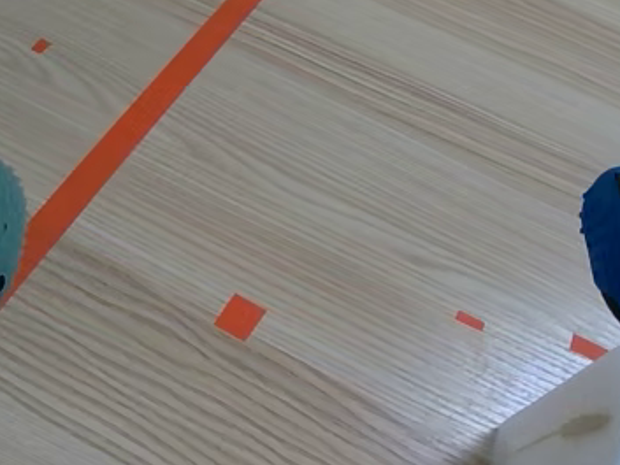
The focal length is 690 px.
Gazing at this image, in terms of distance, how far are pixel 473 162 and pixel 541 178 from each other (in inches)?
1.70

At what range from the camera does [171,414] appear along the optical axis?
0.339m

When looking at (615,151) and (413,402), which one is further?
(615,151)

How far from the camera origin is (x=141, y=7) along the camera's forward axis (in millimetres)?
449

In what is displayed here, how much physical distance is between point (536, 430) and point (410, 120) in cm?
20.7

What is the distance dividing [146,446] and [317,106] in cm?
21.4

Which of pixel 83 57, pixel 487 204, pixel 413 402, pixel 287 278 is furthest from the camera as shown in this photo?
pixel 83 57

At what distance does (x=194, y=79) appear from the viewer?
0.426 m

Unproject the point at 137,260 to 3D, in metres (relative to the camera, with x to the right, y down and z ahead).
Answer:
(-0.090, 0.014, 0.372)

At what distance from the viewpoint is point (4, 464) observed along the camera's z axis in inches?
12.84

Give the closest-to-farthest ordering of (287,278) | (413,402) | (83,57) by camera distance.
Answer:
(413,402) → (287,278) → (83,57)

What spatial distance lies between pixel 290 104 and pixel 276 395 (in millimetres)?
176

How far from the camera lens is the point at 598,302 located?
377mm

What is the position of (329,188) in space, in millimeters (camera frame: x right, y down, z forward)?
(12, -26, 398)

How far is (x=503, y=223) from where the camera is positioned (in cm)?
39.5

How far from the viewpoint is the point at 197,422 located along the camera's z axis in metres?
0.338

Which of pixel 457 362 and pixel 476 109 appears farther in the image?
pixel 476 109

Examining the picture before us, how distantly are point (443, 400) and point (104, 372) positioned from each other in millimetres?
166

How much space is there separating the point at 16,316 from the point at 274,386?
13.2 cm

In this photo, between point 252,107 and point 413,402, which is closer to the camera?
point 413,402

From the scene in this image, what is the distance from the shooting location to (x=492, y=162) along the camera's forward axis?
1.356 feet

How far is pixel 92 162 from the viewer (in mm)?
396

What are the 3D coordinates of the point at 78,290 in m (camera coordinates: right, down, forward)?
(-0.117, 0.029, 0.363)
